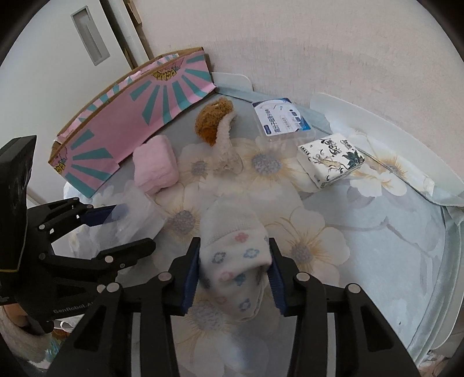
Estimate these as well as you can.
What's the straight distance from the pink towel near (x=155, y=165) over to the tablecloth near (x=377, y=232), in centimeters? 22 centimeters
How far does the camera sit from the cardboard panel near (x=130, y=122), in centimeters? 20 centimeters
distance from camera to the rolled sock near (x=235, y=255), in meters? 0.09 meters
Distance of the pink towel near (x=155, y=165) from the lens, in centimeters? 17 centimeters
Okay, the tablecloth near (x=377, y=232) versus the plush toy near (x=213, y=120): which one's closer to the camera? The tablecloth
